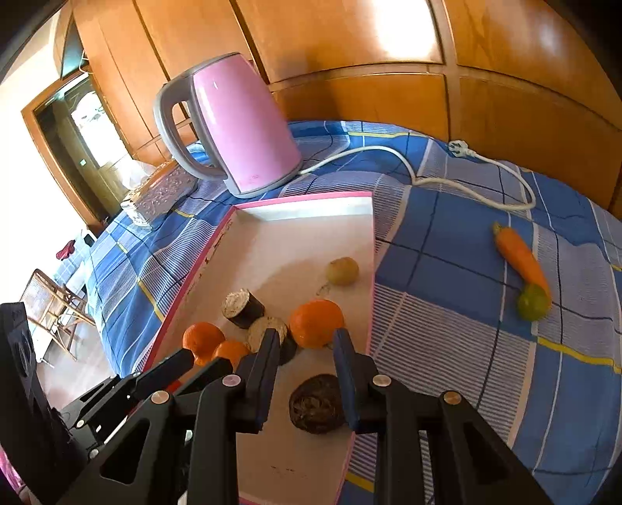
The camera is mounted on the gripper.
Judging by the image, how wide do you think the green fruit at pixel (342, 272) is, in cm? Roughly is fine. 3 cm
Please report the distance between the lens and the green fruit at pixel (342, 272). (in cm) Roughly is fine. 20 cm
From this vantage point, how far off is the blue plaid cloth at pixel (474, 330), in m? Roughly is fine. 0.16 m
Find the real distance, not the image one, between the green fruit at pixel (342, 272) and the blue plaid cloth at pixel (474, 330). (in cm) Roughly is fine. 13 cm
